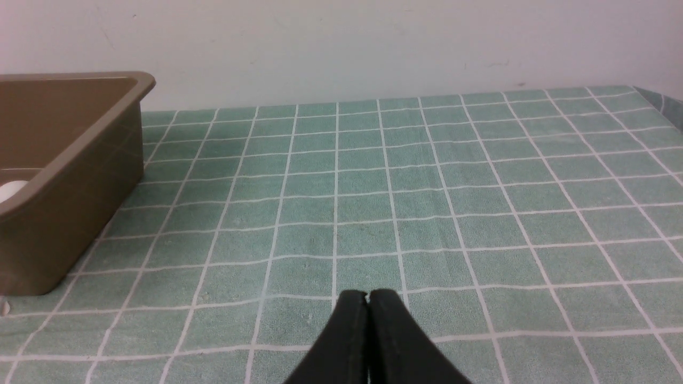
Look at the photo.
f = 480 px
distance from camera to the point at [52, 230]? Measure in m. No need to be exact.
0.33m
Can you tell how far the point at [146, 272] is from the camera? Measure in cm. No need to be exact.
36cm
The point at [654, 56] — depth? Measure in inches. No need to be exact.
22in
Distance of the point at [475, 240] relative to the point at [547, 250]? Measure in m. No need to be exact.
0.05m
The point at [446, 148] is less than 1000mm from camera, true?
yes
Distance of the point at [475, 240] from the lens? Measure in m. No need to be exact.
0.36m
